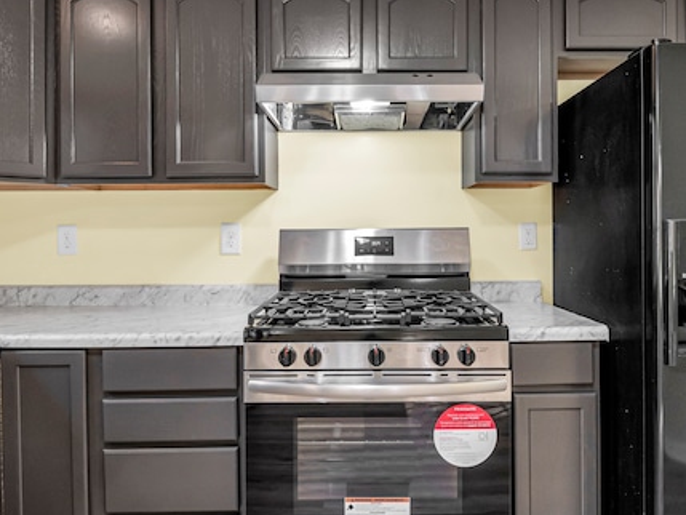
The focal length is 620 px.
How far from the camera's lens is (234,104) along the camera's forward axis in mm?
2337

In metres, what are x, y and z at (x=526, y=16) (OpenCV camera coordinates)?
(0.70, -0.91, 2.29)

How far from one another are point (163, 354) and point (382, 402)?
71cm

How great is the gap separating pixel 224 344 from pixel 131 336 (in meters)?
0.29

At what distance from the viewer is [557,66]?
2.38 meters

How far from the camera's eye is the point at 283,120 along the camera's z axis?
2418 mm

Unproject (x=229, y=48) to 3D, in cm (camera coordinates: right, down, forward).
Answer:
(-43, -79, 233)

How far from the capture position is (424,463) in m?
1.93

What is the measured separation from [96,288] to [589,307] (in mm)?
1994

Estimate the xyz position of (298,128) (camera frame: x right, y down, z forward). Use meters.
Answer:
(-0.18, -0.53, 2.55)

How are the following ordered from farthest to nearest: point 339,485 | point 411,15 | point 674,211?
point 411,15, point 339,485, point 674,211

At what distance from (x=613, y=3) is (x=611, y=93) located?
645 mm

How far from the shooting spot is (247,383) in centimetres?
195

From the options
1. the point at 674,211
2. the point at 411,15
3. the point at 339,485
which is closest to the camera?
the point at 674,211

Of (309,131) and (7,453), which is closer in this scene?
(7,453)

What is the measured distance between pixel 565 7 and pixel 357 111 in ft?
2.92

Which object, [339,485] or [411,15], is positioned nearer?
[339,485]

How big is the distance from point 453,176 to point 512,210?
296 mm

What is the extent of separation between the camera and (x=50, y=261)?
2.71 meters

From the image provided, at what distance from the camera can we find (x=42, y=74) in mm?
2317

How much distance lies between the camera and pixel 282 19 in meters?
2.33

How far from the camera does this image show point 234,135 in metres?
2.34
